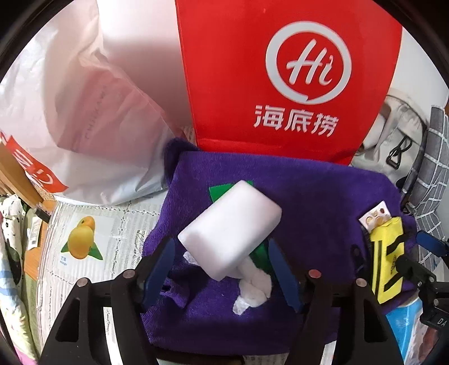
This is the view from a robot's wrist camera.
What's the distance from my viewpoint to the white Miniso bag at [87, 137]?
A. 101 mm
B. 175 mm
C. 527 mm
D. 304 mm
A

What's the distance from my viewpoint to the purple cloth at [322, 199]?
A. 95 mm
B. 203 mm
B

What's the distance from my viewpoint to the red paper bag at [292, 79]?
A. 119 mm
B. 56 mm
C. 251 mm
A

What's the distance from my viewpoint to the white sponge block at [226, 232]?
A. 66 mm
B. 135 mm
B

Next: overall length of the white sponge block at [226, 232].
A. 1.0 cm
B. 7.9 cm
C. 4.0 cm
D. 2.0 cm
B

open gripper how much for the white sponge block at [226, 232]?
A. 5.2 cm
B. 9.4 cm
A

